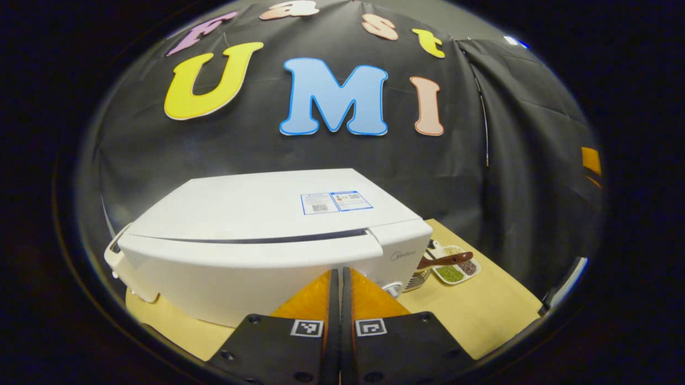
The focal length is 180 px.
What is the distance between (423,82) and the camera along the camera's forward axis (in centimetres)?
55.7

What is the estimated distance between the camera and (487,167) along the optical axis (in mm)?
650

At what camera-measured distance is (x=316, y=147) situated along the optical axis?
0.533 meters

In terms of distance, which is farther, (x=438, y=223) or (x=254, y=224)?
(x=438, y=223)

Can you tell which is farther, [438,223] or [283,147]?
[438,223]

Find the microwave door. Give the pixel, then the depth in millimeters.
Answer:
(252, 268), 123 millimeters

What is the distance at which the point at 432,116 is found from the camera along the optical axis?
0.618 m

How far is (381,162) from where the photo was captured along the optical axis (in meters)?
0.620

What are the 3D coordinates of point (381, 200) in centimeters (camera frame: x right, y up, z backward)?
(5.8, -1.3, -25.4)

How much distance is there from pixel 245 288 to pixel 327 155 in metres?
0.491

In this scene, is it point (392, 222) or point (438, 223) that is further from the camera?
point (438, 223)

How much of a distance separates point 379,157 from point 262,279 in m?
0.574

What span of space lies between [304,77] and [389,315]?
620 millimetres

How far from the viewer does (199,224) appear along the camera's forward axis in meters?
0.157

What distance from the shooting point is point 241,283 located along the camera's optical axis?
12.8cm

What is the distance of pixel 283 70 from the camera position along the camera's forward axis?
0.401 metres

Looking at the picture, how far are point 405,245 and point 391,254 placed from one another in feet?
0.062

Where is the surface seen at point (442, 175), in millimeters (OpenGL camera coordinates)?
(453, 89, -706)
